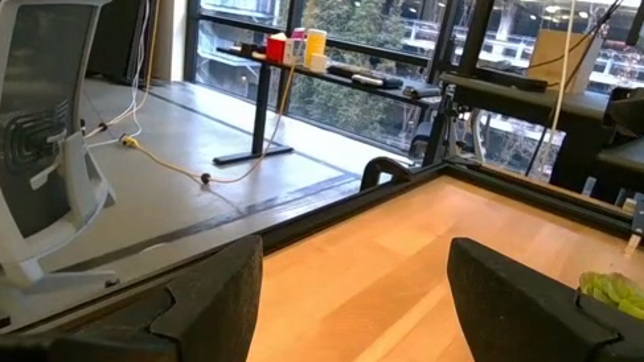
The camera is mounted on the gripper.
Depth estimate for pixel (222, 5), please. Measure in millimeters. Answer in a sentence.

Relative to the camera, pixel (222, 5) sits at a depth of 4460 millimeters.

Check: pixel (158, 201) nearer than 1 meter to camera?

No

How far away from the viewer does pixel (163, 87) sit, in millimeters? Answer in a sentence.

The estimated depth of pixel (163, 87) from the camera is 4711 millimeters.

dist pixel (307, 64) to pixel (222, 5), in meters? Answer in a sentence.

Taking depth into account, pixel (307, 64) and pixel (222, 5) are 2.452 meters apart.

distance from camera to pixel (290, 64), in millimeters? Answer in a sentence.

Looking through the camera, pixel (290, 64) is about 2518 millimeters away.

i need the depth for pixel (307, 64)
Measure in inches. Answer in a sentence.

The camera is separated from pixel (307, 64) by 98.9 inches.

